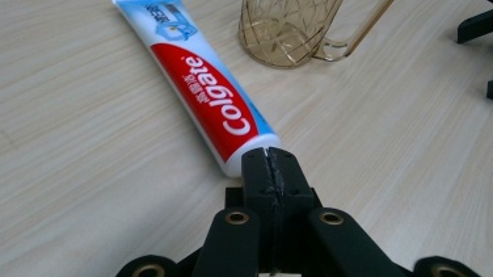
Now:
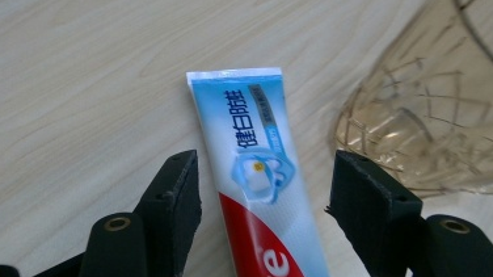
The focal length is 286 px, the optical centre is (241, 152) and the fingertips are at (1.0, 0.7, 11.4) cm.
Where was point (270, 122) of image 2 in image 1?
[176, 11]
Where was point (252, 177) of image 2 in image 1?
[170, 32]
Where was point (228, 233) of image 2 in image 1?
[160, 61]
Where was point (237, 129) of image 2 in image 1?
[154, 16]
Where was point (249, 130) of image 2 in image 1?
[162, 16]
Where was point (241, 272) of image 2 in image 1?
[171, 73]
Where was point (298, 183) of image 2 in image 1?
[202, 36]
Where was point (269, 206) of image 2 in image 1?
[183, 42]
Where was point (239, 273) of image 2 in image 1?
[170, 76]
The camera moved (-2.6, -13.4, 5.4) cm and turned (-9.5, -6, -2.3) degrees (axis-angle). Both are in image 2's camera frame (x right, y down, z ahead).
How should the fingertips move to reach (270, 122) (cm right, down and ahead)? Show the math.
Match in image 1: (176, 11)
Lens distortion: small
Corrected for the turn = (176, 11) rotated by (9.5, 6, 2.3) degrees = (209, -53)
Disparity in y = -53 − 122 = -175 px
Pixels from centre = -53 − 152 = -205 px
Depth = (focal length × move down − pixels from centre × move ahead) ÷ disparity = (286 × (-13.4) − (-205) × 5.4) ÷ (-175) = (-3832.4 − (-1107)) ÷ (-175) = -2725.4 ÷ (-175) = 15.6 cm
Right of the camera = (x − centre x) × depth ÷ focal length = (270 − 241) × 15.6 ÷ 286 = 1.6 cm
Down from the camera = (y − centre y) × depth ÷ focal length = (122 − 152) × 15.6 ÷ 286 = -1.6 cm
Offset = (right, down, depth) − fingertips = (1.6, -1.6, 15.6) − (1.0, 0.7, 11.4) = (0.6, -2.3, 4.2) cm
Is that point where the fingertips would close? no
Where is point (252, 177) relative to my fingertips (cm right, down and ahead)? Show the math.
Match in image 1: (170, 32)
Lens distortion: small
Corrected for the turn = (170, 32) rotated by (9.5, 6, 2.3) degrees = (202, -28)
Disparity in y = -28 − 177 = -205 px
Pixels from centre = -28 − 152 = -180 px
Depth = (focal length × move down − pixels from centre × move ahead) ÷ disparity = (286 × (-13.4) − (-180) × 5.4) ÷ (-205) = (-3832.4 − (-972)) ÷ (-205) = -2860.4 ÷ (-205) = 14.0 cm
Right of the camera = (x − centre x) × depth ÷ focal length = (252 − 241) × 14.0 ÷ 286 = 0.5 cm
Down from the camera = (y − centre y) × depth ÷ focal length = (177 − 152) × 14.0 ÷ 286 = 1.2 cm
Offset = (right, down, depth) − fingertips = (0.5, 1.2, 14.0) − (1.0, 0.7, 11.4) = (-0.5, 0.5, 2.6) cm
Is that point where the fingertips would close? no
